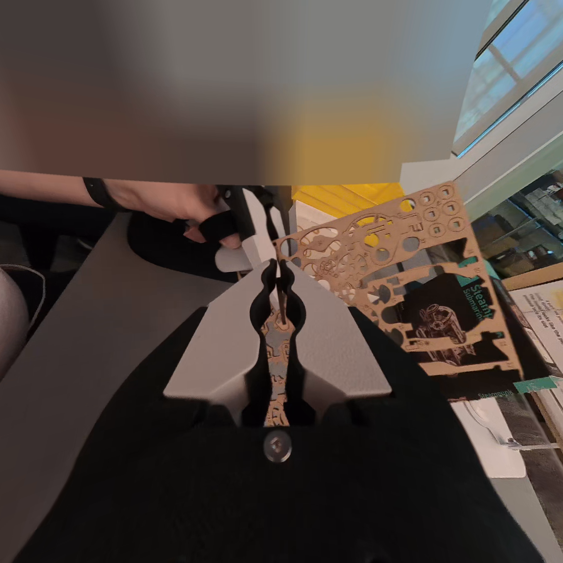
[request] When you look at this picture and think about how far things are from the camera, which would you say is nearer, the point at (199, 386) or the point at (536, 371)?
A) the point at (199, 386) B) the point at (536, 371)
[reply] A
[request] When you look at this picture and think about how far things are from the camera, which would you say is nearer, the point at (3, 189) or the point at (391, 408)?
A) the point at (391, 408) B) the point at (3, 189)
[reply] A
[request] When you look at this picture and think about how far things are from the camera, which would you say is nearer, the point at (398, 308) or the point at (157, 371)?
A) the point at (157, 371) B) the point at (398, 308)
[reply] A
